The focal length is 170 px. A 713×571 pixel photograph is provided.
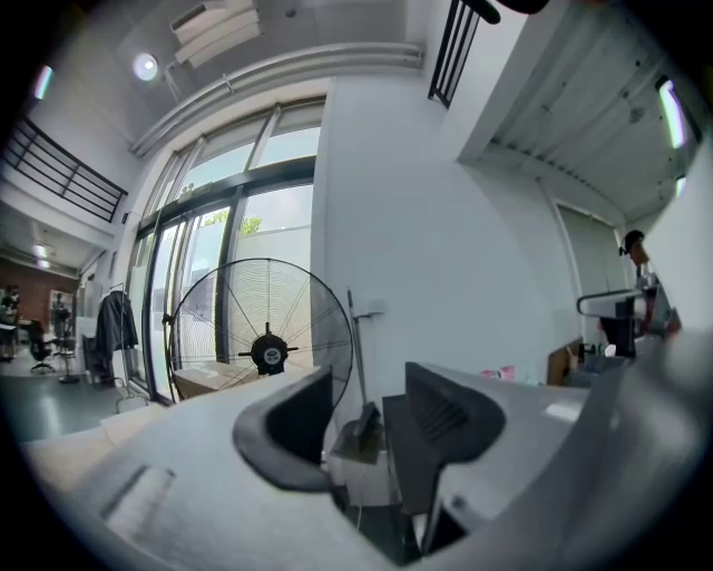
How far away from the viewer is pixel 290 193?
1450 millimetres

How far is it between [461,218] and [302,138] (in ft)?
6.505

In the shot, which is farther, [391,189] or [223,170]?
[223,170]

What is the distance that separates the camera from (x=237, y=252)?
4.411 ft

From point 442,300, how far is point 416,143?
1.321 meters

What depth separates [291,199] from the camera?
4.714 ft

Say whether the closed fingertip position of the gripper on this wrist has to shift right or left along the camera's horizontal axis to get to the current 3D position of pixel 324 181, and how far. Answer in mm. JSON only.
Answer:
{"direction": "left", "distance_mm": 281}

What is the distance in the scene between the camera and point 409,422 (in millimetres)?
422

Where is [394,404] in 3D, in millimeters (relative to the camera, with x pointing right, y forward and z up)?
(119, 543, -451)

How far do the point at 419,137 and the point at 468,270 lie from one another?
4.070ft

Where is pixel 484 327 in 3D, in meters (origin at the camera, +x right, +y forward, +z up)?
(0.760, 0.908, -0.276)

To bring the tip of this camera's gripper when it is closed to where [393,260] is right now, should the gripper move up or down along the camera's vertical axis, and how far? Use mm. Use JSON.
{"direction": "up", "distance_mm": 190}

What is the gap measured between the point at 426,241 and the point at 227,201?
77.96 inches

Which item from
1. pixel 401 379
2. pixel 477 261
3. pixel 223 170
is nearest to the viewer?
pixel 401 379

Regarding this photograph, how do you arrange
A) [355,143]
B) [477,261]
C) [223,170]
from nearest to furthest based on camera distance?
[477,261] < [355,143] < [223,170]

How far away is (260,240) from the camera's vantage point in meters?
1.360

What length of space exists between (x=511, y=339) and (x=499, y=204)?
1041 mm

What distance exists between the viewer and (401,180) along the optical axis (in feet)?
3.549

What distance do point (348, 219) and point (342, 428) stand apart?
1225mm

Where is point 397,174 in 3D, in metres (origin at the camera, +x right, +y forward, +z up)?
(0.248, 1.090, 0.795)

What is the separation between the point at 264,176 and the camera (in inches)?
54.30

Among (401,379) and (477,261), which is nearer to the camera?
(401,379)

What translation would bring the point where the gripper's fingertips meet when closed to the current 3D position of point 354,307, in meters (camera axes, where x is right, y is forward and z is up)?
(-0.053, 0.821, -0.080)

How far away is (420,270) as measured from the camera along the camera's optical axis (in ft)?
3.179

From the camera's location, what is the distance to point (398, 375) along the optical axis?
86.6 centimetres

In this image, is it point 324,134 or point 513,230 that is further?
point 324,134

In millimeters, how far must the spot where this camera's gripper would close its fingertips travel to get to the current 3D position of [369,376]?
885
